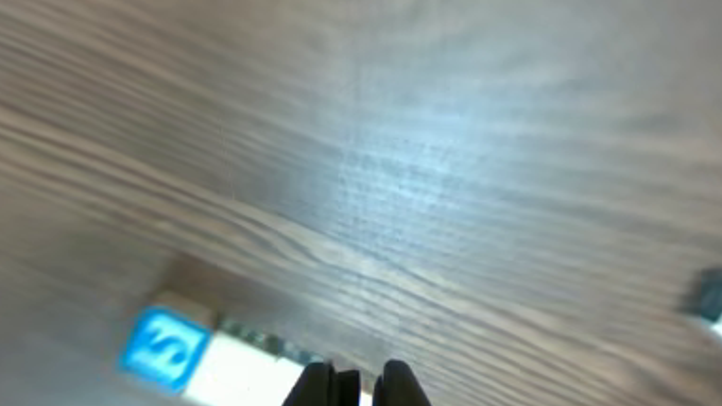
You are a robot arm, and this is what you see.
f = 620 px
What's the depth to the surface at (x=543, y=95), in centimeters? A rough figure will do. 32 centimeters
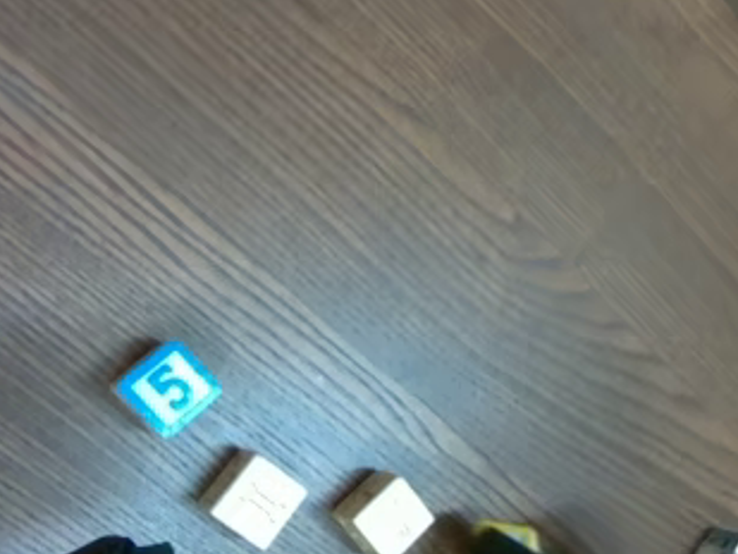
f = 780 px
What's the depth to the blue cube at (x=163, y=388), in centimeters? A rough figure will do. 33 centimeters
